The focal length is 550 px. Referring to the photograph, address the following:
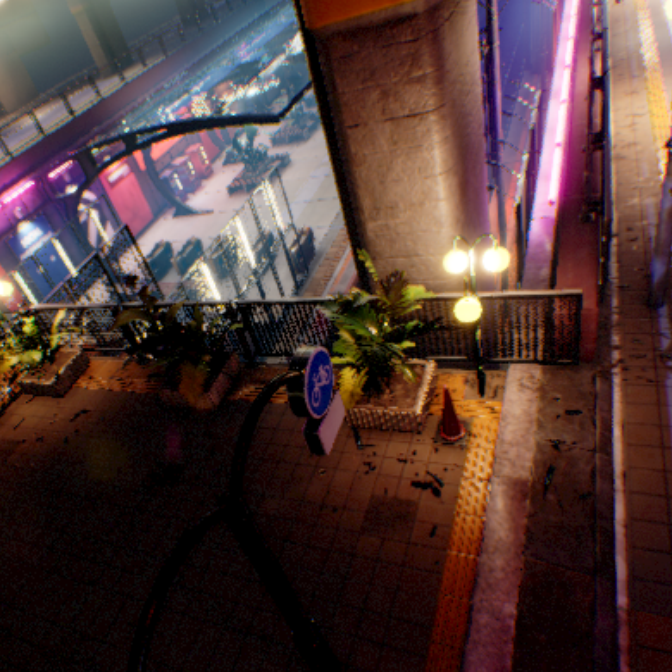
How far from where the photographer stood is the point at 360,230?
8.30 meters

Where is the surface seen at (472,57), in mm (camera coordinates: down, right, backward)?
(-3938, 1860, -8550)

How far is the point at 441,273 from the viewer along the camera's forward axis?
27.4ft

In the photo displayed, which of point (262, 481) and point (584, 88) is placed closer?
point (262, 481)

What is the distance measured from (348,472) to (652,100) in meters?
12.3

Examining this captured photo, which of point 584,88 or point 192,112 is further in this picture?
point 192,112

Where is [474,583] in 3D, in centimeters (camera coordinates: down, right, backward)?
(255, 138, -575)

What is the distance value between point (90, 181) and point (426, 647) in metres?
24.4

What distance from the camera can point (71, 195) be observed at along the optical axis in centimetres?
2481

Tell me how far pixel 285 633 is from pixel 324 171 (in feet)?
98.2

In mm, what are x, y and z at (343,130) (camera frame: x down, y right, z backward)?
(-2631, 33, -7406)

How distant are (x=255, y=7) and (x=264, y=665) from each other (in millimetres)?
49670

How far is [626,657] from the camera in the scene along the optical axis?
5.22 meters

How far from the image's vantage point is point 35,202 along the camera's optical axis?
25312 millimetres

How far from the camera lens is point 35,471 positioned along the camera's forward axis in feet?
28.2

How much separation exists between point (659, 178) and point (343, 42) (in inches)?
301

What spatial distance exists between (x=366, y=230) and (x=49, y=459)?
646 cm

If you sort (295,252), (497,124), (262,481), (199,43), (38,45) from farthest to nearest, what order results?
(38,45) > (199,43) > (295,252) > (497,124) > (262,481)

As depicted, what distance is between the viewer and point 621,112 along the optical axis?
14.3 m

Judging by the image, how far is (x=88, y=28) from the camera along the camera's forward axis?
135 ft

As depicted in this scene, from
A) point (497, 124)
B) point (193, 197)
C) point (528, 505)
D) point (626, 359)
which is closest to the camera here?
point (528, 505)

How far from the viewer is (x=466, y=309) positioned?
256 inches

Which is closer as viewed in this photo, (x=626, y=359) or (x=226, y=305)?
(x=626, y=359)
